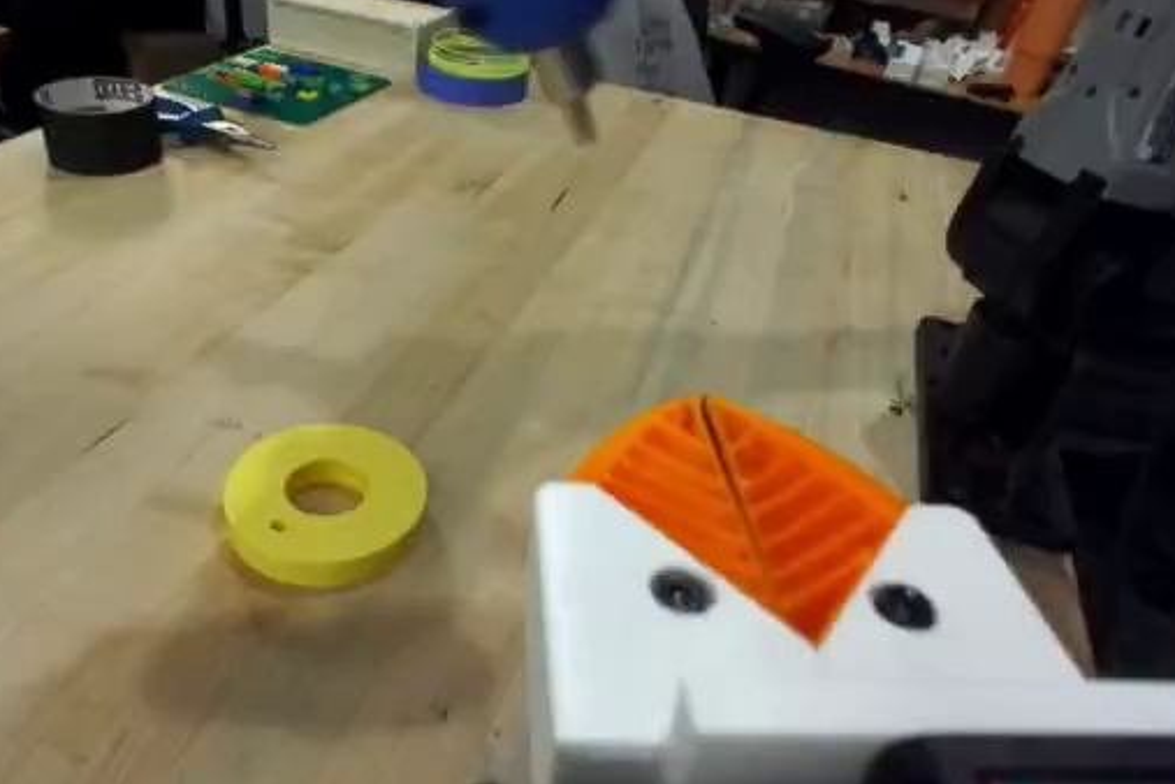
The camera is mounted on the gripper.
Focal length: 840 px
Would you mind estimating how wide the yellow disc at (309,548) is? Answer: 3.3 in
Give me the depth of the yellow disc at (309,548). Answer: 13.6 in
